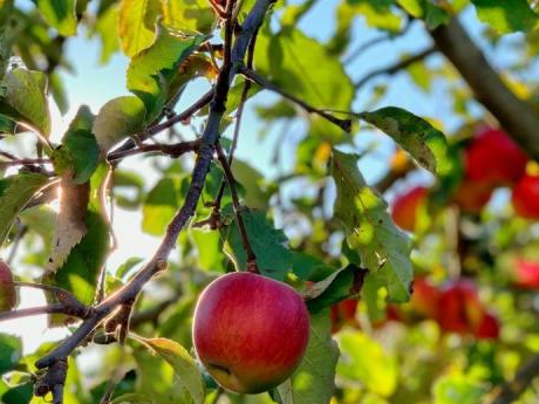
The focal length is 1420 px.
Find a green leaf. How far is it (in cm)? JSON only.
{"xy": [81, 238], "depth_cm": 87.5}
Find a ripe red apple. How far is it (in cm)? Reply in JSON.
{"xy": [250, 331], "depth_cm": 88.2}
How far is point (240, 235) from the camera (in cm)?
97.6
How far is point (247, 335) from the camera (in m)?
0.884
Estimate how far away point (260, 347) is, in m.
0.886
